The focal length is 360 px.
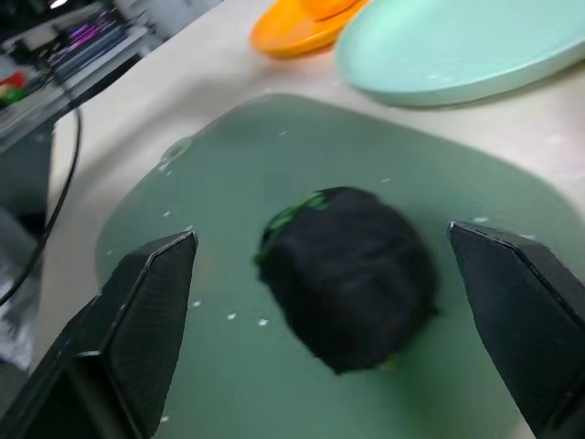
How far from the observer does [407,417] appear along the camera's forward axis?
0.108 meters

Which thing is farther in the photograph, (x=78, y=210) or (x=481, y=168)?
(x=78, y=210)

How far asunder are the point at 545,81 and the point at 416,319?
160mm

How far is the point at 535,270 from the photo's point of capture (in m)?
0.069

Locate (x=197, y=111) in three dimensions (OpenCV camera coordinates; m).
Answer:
(-0.096, -0.116, 0.387)

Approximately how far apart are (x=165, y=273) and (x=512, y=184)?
0.504 feet

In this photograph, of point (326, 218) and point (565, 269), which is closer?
point (565, 269)

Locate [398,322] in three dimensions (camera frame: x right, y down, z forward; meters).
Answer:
(0.035, 0.032, 0.112)

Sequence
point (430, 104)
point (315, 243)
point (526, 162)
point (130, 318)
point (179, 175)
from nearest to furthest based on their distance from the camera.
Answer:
point (130, 318), point (315, 243), point (526, 162), point (430, 104), point (179, 175)

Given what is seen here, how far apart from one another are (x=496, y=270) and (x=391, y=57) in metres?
0.238

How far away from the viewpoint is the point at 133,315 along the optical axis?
64 millimetres

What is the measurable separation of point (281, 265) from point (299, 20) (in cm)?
38.2

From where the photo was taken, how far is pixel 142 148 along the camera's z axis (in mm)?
389

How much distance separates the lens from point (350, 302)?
112 mm

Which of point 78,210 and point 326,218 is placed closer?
point 326,218

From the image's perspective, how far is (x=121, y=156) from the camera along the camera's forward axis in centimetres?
40.1

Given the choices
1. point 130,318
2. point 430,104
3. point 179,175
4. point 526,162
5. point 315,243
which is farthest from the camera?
point 179,175

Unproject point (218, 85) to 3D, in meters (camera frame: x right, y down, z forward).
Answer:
(-0.078, -0.153, 0.411)

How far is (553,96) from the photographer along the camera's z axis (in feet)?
0.591

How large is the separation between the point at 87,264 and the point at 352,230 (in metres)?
0.245

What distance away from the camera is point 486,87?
0.633 feet

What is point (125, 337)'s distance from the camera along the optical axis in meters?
0.061

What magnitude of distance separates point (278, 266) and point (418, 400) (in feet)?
0.200
